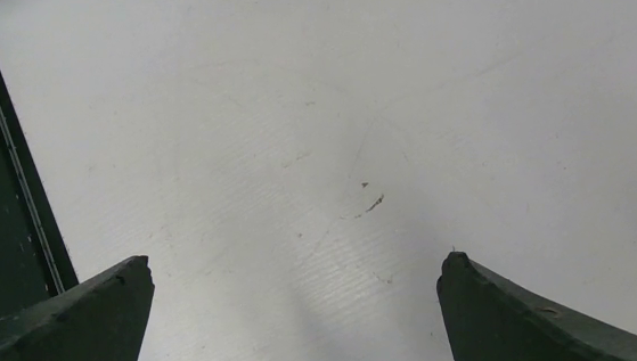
Tell me: the spot at pixel x=530, y=310 or the spot at pixel x=268, y=251, which is nearer the camera? Reply in plain English.

The spot at pixel x=530, y=310 is nearer.

If I'm looking through this camera, how far away is the spot at pixel x=392, y=321 in centimetres? Roughly is fine. Reply in plain English.

The spot at pixel x=392, y=321 sits about 34 centimeters away.

which is nearer, the spot at pixel x=76, y=295 or the spot at pixel x=247, y=306
Reply in plain English.

The spot at pixel x=76, y=295 is closer.

